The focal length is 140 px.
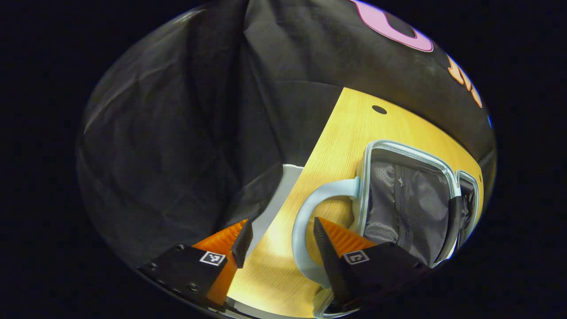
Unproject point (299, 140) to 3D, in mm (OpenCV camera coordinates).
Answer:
(88, -142, 760)

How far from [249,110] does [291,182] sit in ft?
1.983

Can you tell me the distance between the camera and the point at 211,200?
0.510m

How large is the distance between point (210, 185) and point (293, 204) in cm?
42.3

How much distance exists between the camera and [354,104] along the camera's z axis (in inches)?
14.70

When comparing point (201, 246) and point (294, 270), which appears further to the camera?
point (294, 270)

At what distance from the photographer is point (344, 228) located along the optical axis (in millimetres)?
104

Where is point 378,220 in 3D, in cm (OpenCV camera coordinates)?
(12.8, 8.8, 14.4)

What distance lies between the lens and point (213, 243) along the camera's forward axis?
0.254 ft

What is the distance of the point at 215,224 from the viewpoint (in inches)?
22.36

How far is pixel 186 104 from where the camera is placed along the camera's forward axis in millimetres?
283

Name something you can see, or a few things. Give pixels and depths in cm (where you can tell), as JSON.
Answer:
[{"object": "open suitcase", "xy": [409, 199]}, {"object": "worktop", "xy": [345, 133], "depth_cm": 28.7}]

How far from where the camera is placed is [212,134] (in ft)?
1.402

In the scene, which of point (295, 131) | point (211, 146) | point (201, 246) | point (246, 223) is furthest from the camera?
point (295, 131)

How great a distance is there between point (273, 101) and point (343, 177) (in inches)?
20.14

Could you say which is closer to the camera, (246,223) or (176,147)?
(246,223)

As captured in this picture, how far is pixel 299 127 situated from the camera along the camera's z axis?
0.686 m

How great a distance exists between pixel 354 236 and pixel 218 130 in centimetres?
49.4
